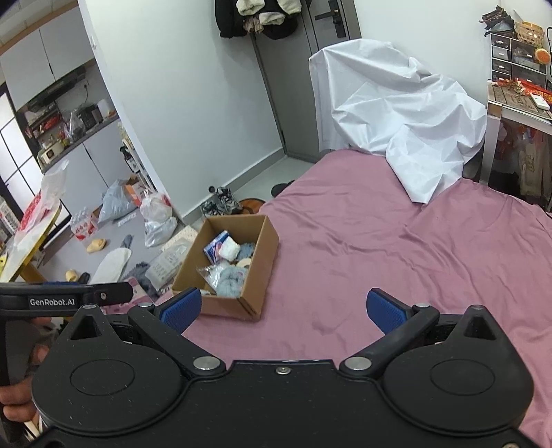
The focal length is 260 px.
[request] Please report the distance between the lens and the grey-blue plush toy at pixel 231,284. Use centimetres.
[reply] Roughly 45.5 cm.
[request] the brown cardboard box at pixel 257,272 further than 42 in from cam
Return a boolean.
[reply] False
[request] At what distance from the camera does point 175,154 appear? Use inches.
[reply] Roughly 53.2 in.
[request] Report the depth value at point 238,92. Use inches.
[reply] Roughly 57.6 in.
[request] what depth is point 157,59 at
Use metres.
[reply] Roughly 1.034 m.
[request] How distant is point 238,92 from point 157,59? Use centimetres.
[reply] Roughly 57.4 cm.
